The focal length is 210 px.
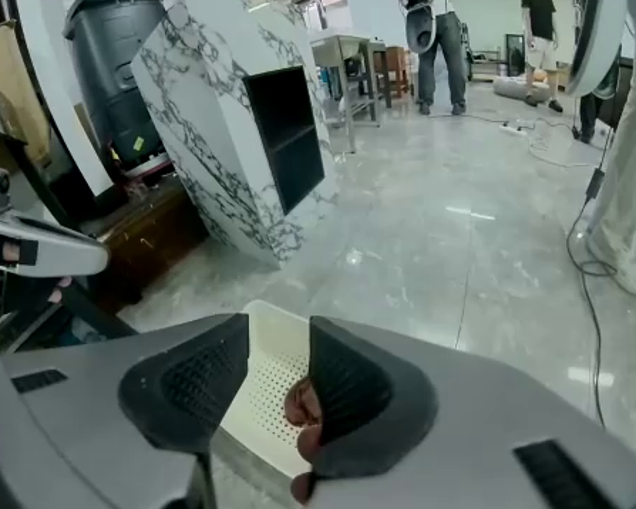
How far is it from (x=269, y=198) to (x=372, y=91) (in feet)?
5.643

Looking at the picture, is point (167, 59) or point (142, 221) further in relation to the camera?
point (142, 221)

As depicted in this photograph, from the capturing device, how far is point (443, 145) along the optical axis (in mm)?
1256

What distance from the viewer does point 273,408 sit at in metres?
0.429

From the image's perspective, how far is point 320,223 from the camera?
2.956 ft

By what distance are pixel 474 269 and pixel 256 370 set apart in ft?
2.218

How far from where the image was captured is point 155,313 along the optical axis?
66.9 centimetres

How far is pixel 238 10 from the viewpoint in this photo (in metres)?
0.283

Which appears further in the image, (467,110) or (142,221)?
(467,110)

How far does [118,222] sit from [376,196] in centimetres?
109.8

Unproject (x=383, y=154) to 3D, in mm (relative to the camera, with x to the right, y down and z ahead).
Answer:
(441, -626, 1289)

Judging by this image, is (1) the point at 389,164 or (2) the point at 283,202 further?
(1) the point at 389,164

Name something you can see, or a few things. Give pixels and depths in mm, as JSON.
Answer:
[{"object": "black bin", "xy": [114, 68], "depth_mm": 464}, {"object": "basket", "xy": [263, 390], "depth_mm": 461}]

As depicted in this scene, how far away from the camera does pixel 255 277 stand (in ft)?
2.436

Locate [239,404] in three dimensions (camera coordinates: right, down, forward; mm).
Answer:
(-161, 349, 439)

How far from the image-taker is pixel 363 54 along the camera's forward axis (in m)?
1.323

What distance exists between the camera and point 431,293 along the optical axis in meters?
0.608

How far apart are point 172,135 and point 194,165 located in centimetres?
12.9
